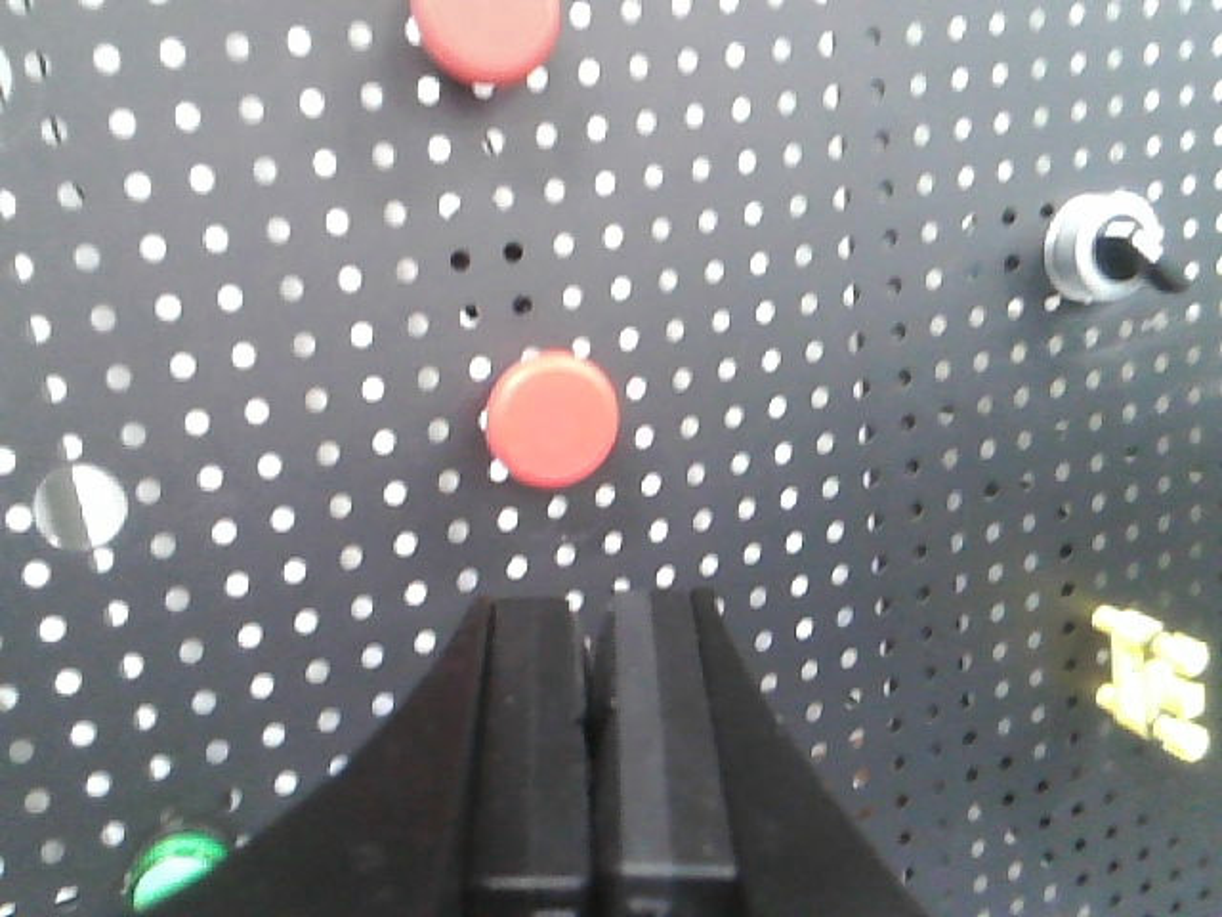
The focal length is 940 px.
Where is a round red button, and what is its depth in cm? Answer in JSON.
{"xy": [554, 405], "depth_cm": 26.9}
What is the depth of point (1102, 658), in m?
0.373
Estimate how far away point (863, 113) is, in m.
0.302
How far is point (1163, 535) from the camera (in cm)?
37.2
